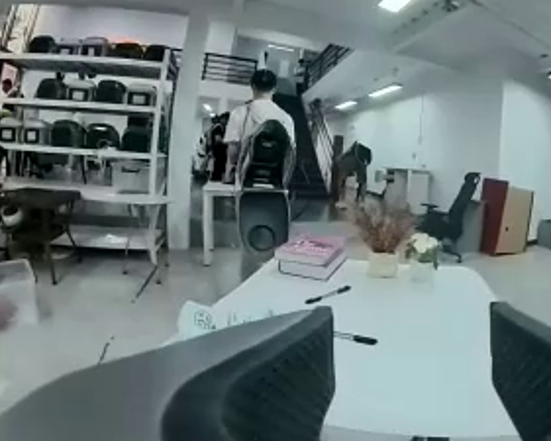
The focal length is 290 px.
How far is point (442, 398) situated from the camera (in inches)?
14.95

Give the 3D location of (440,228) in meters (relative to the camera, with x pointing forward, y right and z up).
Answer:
(2.957, 1.786, -0.139)

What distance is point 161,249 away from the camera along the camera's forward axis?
3399 millimetres

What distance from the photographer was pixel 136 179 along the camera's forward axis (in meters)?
2.970

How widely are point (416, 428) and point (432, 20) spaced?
3294 mm

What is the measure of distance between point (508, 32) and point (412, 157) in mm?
2531

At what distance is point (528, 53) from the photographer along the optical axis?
2469mm

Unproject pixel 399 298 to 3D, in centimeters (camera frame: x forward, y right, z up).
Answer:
(73.9, 30.9, -21.9)

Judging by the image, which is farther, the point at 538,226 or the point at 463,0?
the point at 538,226

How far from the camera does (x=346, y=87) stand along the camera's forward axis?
491.3cm

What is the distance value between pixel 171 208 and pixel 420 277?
3.007 meters

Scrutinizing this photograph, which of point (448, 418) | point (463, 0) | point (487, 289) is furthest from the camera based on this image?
point (463, 0)

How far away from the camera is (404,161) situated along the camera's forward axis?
181.54 inches

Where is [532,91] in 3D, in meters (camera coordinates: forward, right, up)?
(2.614, 3.264, 1.692)

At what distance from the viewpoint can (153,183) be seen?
2.892m

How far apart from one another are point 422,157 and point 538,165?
5.961 feet

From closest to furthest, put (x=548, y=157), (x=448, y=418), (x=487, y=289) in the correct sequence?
(x=448, y=418) < (x=487, y=289) < (x=548, y=157)

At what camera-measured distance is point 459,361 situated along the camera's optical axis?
0.455 m

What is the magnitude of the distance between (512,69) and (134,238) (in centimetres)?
473.2

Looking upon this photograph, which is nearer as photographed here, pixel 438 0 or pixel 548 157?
pixel 438 0

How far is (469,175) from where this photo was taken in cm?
274.7

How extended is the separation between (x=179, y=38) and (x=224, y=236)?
11.358ft

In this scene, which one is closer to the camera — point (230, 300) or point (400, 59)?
point (230, 300)
